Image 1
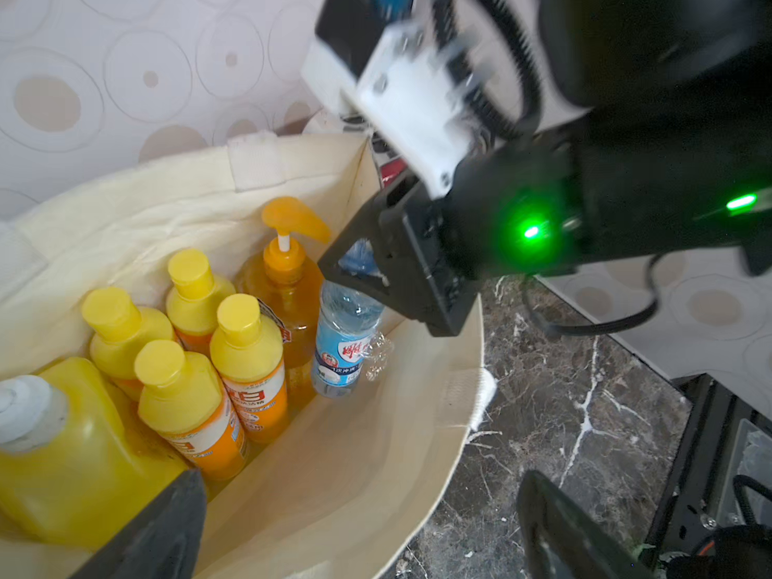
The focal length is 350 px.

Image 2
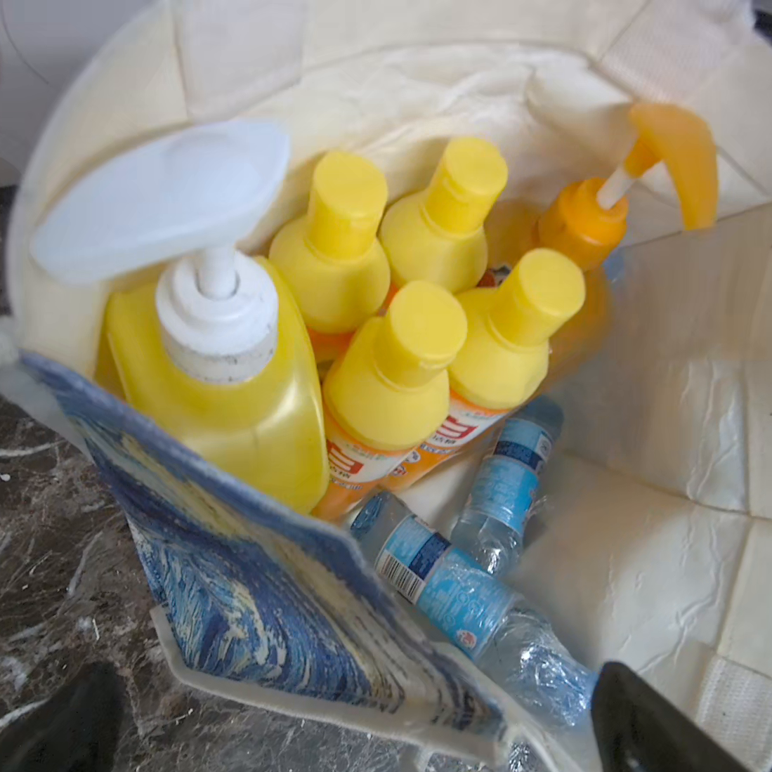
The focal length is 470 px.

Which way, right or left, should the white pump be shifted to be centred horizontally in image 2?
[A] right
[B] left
A

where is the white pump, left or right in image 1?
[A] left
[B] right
A

